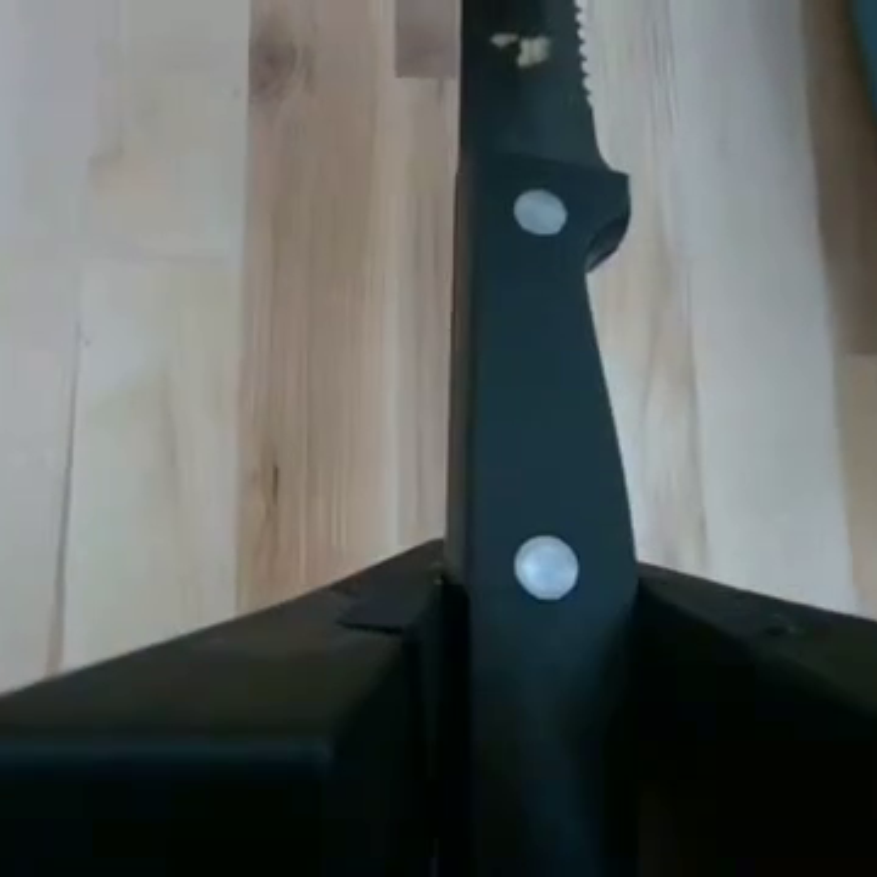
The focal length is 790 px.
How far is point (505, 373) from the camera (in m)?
0.084
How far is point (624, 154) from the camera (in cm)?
24.2
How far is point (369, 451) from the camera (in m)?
0.219
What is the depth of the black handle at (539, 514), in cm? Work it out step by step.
True span ~ 1.8 cm
Opposite edges: (449, 514), (627, 514)
Apparent span = 627 - 449 = 178 px
Depth = focal length * true span / apparent span = 790 * 1.8 / 178 = 8.0 cm
